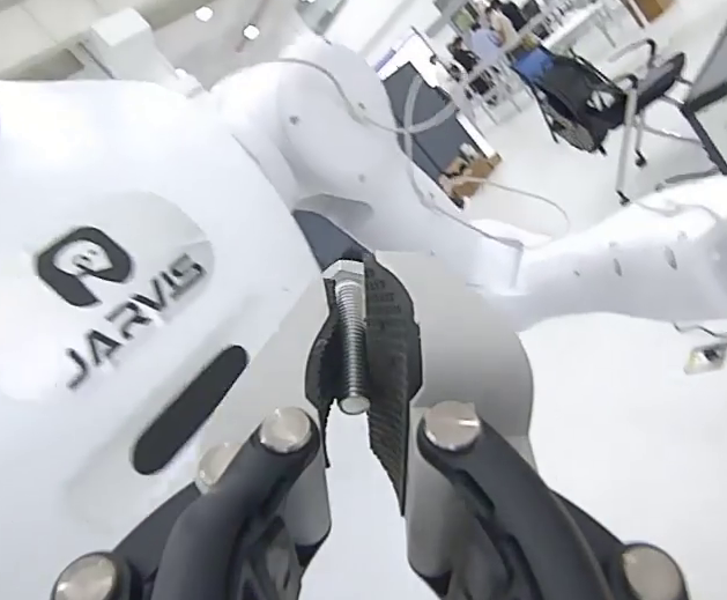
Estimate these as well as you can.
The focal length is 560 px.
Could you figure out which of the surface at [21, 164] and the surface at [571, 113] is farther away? surface at [571, 113]
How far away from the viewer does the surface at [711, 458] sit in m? 1.296
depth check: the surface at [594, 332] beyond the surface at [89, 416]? Yes
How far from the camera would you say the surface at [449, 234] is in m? 0.505
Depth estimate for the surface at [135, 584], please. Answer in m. 0.073
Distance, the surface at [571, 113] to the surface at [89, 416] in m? 2.676
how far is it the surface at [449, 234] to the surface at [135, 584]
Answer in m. 0.454
